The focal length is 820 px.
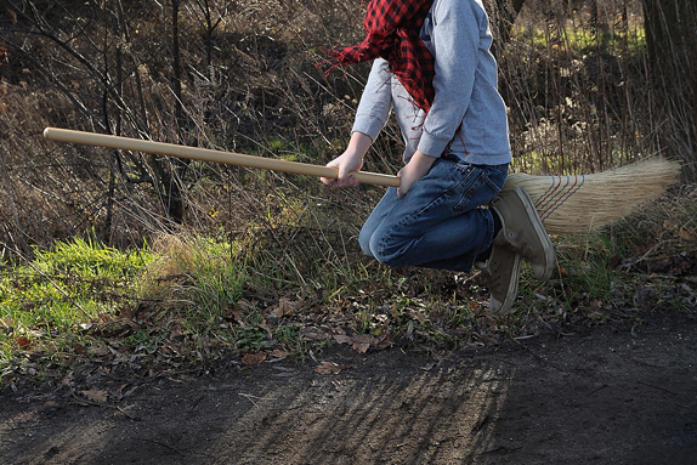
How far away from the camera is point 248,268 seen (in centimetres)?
483

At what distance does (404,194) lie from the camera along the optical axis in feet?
11.0

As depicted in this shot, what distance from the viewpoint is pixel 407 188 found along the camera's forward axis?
3301 millimetres

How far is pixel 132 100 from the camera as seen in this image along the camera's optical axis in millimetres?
6879

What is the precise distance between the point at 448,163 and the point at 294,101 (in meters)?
2.20

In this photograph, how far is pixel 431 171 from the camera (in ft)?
10.8

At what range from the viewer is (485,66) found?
3.19 meters

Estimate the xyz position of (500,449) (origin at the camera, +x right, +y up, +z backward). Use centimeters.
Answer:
(56, -80, -303)

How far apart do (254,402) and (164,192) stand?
121 inches

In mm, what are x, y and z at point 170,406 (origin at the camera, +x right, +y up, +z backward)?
(-757, -740, -3652)

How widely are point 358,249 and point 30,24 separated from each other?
3.64 metres

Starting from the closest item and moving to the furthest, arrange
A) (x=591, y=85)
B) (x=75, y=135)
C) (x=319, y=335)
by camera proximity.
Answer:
(x=75, y=135) < (x=319, y=335) < (x=591, y=85)

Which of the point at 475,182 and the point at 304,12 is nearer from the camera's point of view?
the point at 475,182

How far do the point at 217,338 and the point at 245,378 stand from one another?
37 cm

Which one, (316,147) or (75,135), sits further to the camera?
(316,147)

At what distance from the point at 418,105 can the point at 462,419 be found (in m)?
1.26

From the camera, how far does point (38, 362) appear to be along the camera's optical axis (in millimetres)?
4120

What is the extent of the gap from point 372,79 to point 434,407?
1401 millimetres

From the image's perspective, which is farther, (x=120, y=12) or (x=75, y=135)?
(x=120, y=12)

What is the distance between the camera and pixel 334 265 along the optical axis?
4756mm

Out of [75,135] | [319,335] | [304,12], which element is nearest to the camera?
[75,135]

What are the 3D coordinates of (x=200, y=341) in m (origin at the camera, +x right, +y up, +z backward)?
(-0.71, -0.53, -4.10)

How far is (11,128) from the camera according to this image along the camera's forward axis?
819 centimetres
